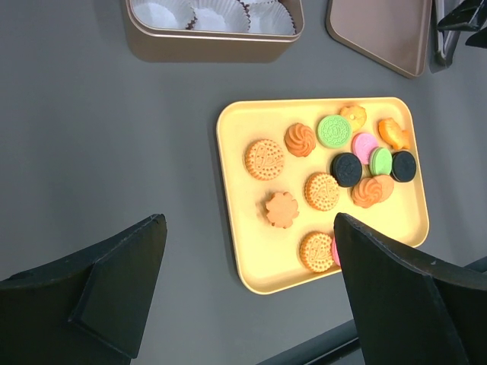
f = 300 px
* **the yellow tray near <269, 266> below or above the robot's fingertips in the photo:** Below.
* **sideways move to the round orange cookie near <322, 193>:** 9cm right.
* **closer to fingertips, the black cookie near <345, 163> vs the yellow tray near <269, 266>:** The yellow tray.
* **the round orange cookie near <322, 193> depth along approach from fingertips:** 15cm.
